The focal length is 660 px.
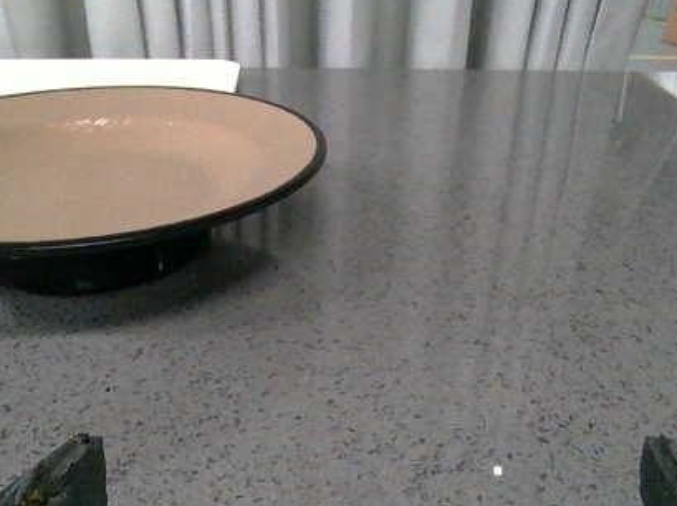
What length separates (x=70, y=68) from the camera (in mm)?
651

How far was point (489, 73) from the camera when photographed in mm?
706

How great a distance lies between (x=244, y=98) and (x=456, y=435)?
0.800 ft

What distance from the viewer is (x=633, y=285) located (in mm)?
295

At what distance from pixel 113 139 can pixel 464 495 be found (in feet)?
0.94

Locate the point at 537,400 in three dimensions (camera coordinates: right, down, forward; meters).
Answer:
(0.065, 0.049, 0.218)

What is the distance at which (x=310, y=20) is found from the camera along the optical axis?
0.73 meters

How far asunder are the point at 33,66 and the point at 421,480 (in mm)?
627

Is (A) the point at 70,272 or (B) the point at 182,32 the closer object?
(A) the point at 70,272

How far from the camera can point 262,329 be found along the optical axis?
0.25 meters

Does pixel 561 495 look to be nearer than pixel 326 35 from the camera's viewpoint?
Yes

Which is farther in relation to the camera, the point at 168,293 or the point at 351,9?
the point at 351,9

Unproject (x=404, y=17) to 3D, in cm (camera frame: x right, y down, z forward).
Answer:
(7.1, -25.4, 74.1)

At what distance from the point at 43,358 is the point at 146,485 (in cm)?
7.9

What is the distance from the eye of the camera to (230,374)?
224 millimetres

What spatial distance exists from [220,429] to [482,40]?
2.109 ft

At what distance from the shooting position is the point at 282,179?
27.6 cm

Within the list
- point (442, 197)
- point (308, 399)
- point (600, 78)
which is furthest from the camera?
point (600, 78)

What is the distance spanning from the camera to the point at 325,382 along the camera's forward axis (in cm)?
22.3

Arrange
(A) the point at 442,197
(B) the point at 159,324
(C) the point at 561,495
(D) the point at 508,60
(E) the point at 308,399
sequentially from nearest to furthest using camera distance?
(C) the point at 561,495, (E) the point at 308,399, (B) the point at 159,324, (A) the point at 442,197, (D) the point at 508,60

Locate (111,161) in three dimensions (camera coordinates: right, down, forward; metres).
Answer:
(-0.124, -0.050, 0.360)

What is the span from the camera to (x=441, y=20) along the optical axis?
2.351 ft

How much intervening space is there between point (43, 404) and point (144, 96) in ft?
0.76
